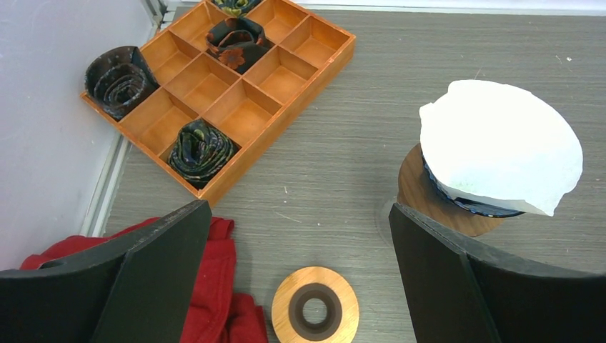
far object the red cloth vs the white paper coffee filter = red cloth
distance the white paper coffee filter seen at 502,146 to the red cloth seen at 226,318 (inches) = 12.0
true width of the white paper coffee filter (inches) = 4.3
